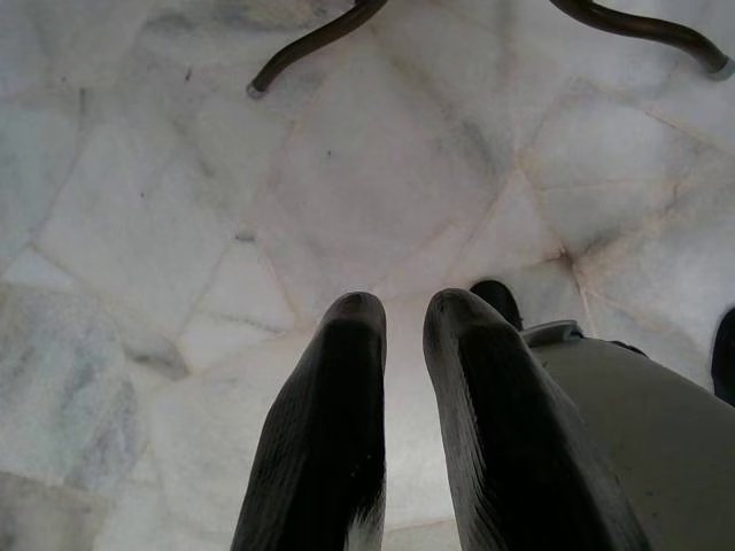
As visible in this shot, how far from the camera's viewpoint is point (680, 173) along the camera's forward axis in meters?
0.611

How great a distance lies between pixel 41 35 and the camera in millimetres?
854

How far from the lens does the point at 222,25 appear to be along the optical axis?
2.453 ft

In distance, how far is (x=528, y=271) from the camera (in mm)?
641

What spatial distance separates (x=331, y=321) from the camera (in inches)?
3.44

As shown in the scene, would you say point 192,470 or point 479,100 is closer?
point 479,100

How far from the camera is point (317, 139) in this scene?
70.7 cm

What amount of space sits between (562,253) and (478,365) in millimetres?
619

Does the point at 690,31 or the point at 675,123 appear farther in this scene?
the point at 675,123

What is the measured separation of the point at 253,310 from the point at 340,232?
18.3cm

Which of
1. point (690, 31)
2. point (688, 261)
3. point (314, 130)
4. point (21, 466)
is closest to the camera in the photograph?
point (690, 31)

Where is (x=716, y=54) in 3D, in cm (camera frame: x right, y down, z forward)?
(41.1, -26.7, 55.6)

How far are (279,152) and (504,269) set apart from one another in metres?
0.380

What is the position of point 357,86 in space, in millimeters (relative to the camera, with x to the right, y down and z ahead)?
(-22, -285, 696)

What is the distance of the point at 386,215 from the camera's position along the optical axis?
26.87 inches

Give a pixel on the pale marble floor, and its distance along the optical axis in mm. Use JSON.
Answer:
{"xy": [173, 230], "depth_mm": 756}

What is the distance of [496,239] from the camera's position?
0.650 meters

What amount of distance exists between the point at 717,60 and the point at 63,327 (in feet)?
3.404
